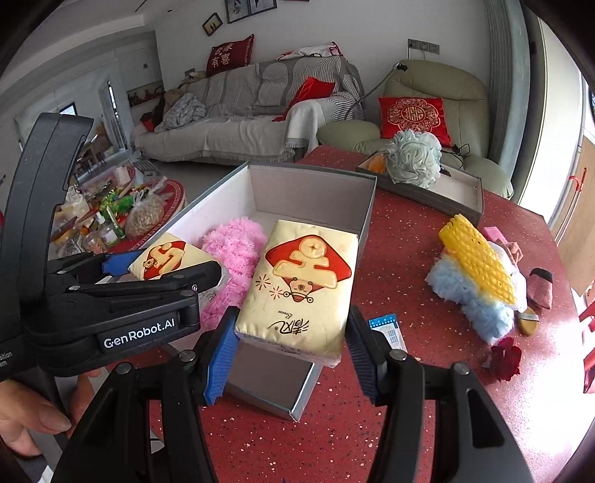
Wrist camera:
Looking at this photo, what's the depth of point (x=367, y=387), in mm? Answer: Looks like 70 millimeters.
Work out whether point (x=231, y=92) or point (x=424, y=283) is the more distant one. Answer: Point (x=231, y=92) is further.
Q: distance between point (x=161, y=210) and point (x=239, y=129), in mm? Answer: roughly 911 millimeters
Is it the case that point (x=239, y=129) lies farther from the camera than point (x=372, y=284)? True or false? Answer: true
